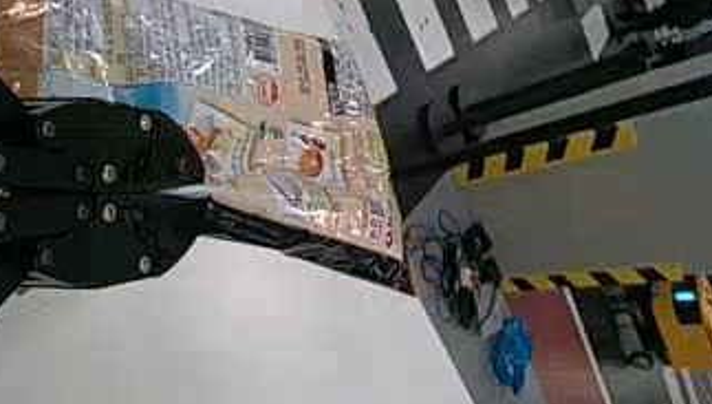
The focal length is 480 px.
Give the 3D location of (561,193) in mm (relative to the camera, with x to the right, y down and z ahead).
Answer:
(909, -40, 2123)

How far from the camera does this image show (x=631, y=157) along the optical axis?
1.926m

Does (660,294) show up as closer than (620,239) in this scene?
No

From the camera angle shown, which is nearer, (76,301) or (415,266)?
(76,301)

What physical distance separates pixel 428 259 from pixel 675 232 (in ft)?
3.263

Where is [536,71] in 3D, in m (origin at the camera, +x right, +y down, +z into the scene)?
(1.443, -1.041, 3.795)

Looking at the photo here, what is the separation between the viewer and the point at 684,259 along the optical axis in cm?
194.2

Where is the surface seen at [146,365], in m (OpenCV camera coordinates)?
(-0.149, 0.116, 0.341)

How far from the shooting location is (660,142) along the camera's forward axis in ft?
6.087

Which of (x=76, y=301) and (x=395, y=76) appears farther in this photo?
(x=395, y=76)

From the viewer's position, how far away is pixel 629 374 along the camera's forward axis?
13.886ft

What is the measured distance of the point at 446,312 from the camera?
204.7 centimetres

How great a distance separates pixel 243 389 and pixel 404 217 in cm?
157.3

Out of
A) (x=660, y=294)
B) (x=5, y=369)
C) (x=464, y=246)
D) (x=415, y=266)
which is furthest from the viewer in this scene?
(x=660, y=294)

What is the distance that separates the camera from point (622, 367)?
13.473 ft

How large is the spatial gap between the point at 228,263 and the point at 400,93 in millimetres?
1809

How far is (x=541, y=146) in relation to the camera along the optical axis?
2046 mm

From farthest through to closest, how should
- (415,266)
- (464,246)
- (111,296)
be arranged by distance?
(464,246)
(415,266)
(111,296)

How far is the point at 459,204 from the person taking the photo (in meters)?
2.342

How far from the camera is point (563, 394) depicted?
2926mm

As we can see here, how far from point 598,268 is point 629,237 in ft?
0.656

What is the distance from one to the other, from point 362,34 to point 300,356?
173.0cm

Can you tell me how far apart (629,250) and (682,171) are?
39.6 centimetres
